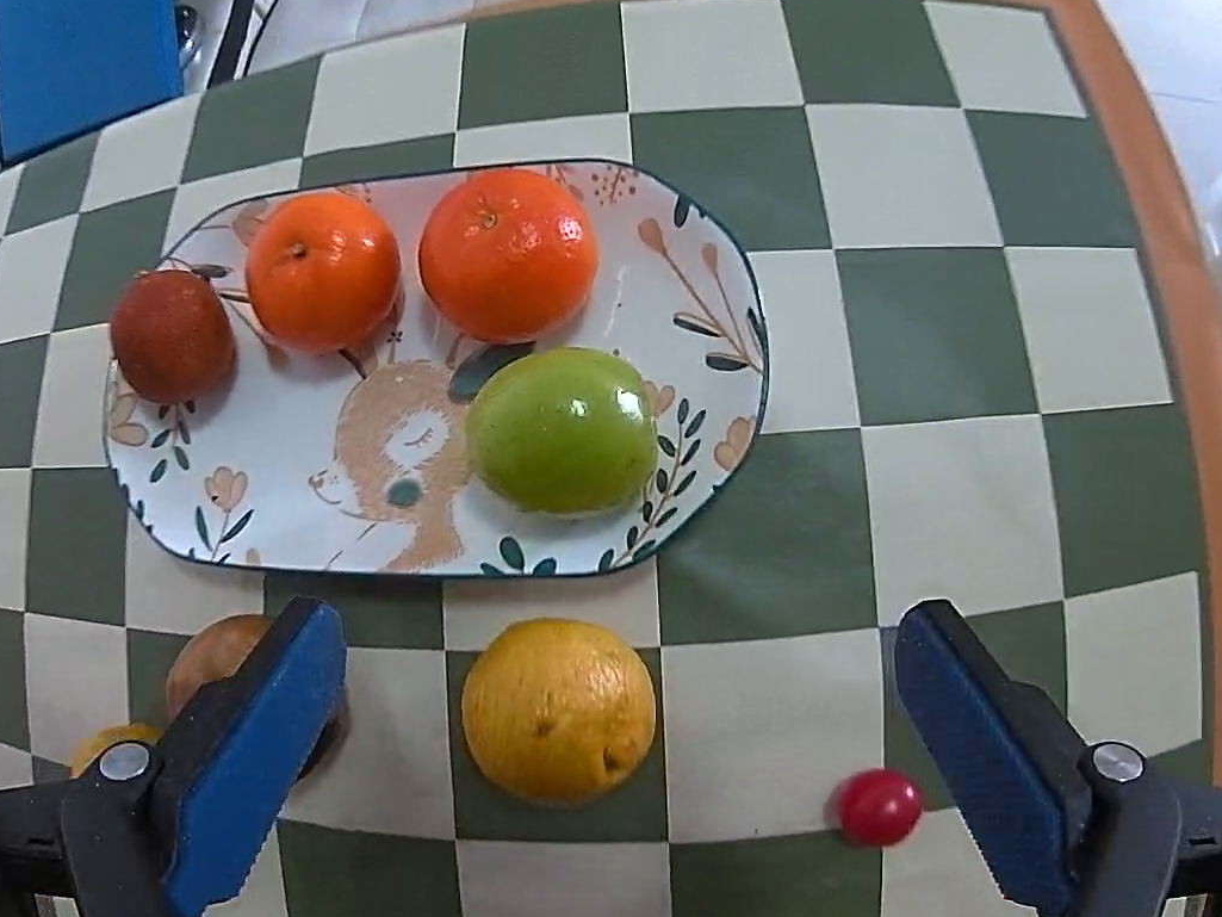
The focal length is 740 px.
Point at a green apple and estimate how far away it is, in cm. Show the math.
Location: (564, 429)
Endpoints: (468, 447), (654, 420)
Span in the image = √((654 - 468)² + (447 - 420)²) = 188 px
Actual span ≈ 5.9 cm
Distance = focal length · actual span / span in the image = 740 · 5.9 / 188 = 23.2 cm
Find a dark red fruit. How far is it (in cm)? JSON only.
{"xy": [173, 336], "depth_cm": 24.8}
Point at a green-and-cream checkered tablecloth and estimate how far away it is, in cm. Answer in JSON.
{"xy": [957, 334], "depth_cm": 27.8}
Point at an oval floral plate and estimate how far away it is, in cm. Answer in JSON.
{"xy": [731, 358], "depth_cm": 26.2}
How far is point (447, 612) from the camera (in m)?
0.266
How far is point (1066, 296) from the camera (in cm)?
27.9
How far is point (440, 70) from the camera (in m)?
0.334
